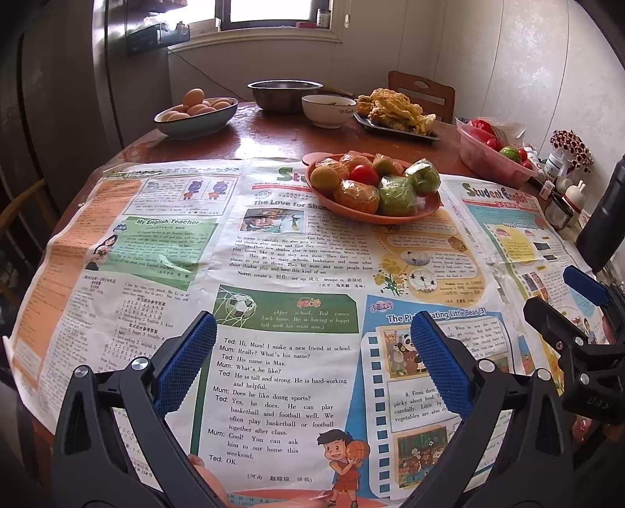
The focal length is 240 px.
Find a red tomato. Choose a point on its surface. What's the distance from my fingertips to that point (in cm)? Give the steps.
Where the fingertips would meet: pixel (311, 312), depth ≈ 13.1 cm
Red tomato: pixel (363, 173), depth ≈ 24.5 cm
Ahead = object depth - fingertip depth = 24.5 - 13.1 = 11.4 cm
Right of the fingertips ≈ 5.5 cm
Down from the fingertips ≈ -11.6 cm
Distance = √(ahead² + right² + down²) = √(11.4² + 5.5² + (-11.6)²) = 17.2 cm
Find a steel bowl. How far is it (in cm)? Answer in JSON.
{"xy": [278, 96], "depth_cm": 45.9}
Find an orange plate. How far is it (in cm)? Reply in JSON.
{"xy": [433, 200], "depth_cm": 24.8}
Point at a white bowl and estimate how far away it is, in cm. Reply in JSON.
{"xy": [328, 111], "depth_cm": 40.8}
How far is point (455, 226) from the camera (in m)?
0.258
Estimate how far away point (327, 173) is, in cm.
22.5
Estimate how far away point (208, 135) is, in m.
0.406
